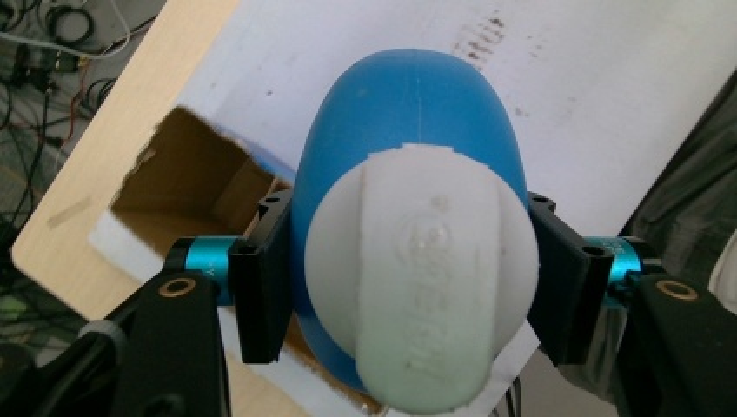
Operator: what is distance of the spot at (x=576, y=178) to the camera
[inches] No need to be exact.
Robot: roughly 16 inches
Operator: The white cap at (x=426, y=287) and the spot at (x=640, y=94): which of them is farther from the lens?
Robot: the spot at (x=640, y=94)
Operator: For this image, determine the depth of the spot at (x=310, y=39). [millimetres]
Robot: roughly 434 millimetres
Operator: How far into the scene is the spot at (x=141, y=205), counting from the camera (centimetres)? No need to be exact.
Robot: roughly 31 centimetres
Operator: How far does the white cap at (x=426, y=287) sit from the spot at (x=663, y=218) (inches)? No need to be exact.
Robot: roughly 20 inches
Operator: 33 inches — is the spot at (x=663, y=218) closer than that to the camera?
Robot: yep
